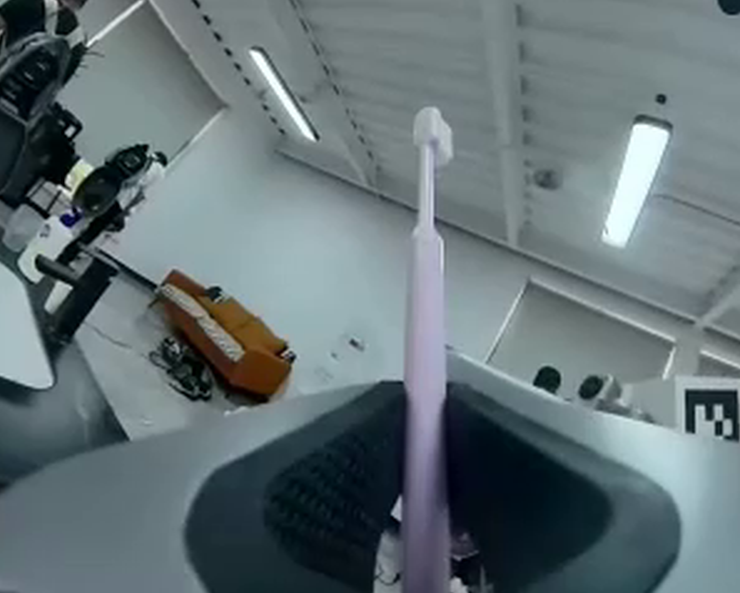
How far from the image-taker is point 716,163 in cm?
150.3

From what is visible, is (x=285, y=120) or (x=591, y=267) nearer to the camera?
(x=591, y=267)

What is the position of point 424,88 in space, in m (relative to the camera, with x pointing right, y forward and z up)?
(0.395, 2.542, 1.578)

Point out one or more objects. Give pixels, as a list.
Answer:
- toothbrush [424,374]

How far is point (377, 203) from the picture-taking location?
4.482 m

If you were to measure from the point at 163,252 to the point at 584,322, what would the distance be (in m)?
5.146

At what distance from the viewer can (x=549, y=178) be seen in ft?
6.763

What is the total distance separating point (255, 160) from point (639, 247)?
5.107 meters

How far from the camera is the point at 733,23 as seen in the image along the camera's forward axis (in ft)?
2.778

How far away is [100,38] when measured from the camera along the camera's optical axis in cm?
309.2

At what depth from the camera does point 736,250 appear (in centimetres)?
193.3

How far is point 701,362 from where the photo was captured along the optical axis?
2.843 meters

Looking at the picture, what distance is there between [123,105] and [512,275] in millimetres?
4853

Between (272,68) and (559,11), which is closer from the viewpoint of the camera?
(559,11)

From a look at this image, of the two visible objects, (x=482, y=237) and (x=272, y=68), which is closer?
(x=272, y=68)

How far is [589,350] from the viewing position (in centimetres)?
333.1

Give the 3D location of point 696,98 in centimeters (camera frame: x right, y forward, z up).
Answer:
(163.0, 127.5, 91.6)

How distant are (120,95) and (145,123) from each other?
0.471 meters
